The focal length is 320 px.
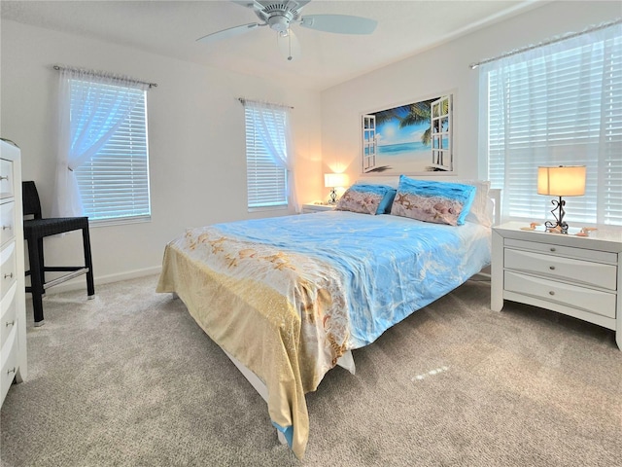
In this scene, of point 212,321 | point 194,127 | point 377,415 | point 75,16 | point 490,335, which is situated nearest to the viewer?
point 377,415

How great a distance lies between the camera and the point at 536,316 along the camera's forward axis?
7.65ft

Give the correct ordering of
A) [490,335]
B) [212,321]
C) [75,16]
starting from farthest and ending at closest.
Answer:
[75,16]
[490,335]
[212,321]

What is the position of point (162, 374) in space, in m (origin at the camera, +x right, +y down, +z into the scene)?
(-0.81, 0.77, 1.74)

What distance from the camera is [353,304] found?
5.17 ft

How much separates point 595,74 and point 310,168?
10.9ft

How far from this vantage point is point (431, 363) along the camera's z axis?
5.85 feet

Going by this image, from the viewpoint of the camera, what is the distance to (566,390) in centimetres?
153

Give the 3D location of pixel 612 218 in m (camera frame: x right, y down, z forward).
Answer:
(2.27, -0.11, 2.39)

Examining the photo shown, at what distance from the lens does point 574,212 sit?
8.48 feet

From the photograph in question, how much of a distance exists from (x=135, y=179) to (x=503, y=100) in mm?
3728

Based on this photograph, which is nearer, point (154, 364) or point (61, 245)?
point (154, 364)

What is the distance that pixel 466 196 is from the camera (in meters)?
2.77

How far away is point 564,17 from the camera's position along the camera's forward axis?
8.19 feet

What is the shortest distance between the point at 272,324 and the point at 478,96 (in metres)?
3.04

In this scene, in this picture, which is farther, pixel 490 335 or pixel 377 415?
pixel 490 335

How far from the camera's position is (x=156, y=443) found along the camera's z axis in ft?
4.17

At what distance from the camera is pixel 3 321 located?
1.40 m

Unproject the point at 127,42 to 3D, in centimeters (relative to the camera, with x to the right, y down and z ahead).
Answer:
(-179, -187, 312)

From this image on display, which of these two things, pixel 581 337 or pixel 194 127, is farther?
pixel 194 127

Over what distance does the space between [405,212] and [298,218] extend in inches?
39.6

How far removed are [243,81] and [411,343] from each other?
12.1ft

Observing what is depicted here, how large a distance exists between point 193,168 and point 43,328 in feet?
7.08
